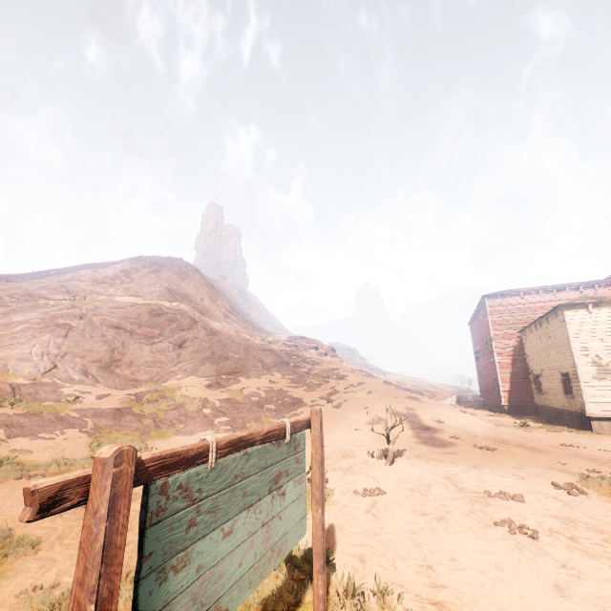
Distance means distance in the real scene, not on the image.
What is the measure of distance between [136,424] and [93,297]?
939 inches

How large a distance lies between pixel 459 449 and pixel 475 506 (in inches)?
242

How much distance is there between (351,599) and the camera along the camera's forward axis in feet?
11.4

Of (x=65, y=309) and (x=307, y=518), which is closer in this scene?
(x=307, y=518)

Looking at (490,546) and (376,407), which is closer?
(490,546)

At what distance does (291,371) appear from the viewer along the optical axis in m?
24.8

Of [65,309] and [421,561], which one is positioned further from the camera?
[65,309]

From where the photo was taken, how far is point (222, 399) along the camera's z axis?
18.3 m

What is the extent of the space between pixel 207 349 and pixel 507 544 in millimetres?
23466

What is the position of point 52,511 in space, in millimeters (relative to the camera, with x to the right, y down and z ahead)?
(-1106, 898, 1333)

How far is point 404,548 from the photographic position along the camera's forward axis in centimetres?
499

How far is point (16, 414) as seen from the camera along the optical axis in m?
13.4

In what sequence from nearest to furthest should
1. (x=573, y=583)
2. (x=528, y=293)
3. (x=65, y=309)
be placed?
1. (x=573, y=583)
2. (x=65, y=309)
3. (x=528, y=293)

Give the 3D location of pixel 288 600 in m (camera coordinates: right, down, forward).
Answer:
(-0.21, 3.66, 3.78)

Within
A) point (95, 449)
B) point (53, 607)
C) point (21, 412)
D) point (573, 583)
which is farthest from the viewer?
point (21, 412)

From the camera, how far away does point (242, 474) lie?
2613 mm

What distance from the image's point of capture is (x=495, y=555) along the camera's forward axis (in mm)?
4793

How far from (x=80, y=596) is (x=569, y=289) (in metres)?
36.4

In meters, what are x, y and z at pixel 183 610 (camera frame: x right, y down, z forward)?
(-0.76, 1.91, 1.91)

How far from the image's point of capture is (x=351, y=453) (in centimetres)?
1190

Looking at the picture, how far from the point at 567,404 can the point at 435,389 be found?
41.2 m

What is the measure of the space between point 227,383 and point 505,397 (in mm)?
24579

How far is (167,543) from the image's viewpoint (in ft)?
6.08
